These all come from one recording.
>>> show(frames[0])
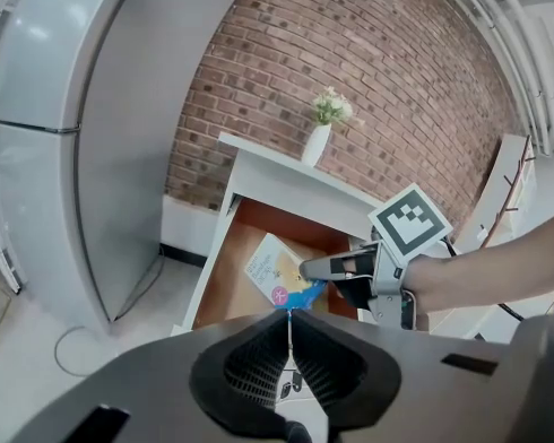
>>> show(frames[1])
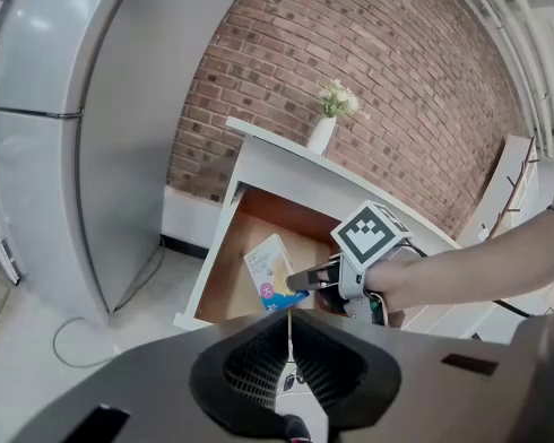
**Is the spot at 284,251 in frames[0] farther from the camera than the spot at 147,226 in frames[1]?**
No

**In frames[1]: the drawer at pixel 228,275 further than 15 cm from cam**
Yes

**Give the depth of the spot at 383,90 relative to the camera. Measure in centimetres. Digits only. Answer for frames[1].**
60.7

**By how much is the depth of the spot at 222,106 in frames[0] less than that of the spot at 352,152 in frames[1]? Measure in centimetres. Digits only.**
11.0

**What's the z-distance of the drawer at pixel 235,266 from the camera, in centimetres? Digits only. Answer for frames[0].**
34.9

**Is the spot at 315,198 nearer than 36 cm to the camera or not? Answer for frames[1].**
Yes

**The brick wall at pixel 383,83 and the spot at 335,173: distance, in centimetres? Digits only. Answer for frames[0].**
53.1

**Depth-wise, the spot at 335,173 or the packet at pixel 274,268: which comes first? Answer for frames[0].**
packet at pixel 274,268

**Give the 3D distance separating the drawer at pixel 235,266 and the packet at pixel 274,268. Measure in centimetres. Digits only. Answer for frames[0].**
11.7

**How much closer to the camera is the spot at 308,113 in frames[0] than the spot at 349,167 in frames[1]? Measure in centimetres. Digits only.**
11.2

